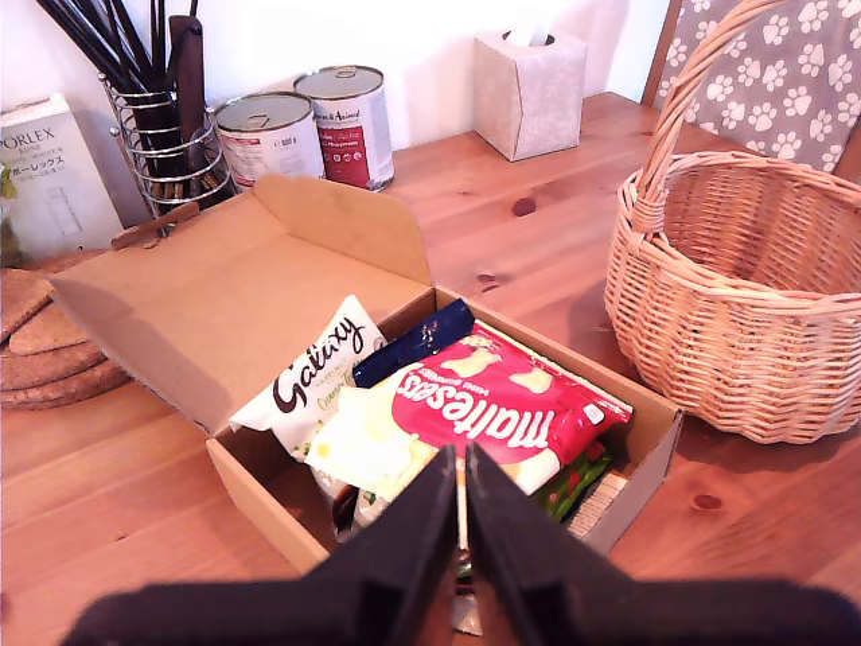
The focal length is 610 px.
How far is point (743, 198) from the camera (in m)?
0.490
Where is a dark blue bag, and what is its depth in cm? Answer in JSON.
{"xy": [410, 343], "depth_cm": 41.2}
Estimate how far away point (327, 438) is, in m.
0.342
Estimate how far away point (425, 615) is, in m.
0.091
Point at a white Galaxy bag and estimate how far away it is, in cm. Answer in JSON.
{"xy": [316, 384], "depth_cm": 36.5}
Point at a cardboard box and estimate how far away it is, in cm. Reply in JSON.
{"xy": [257, 325], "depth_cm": 44.6}
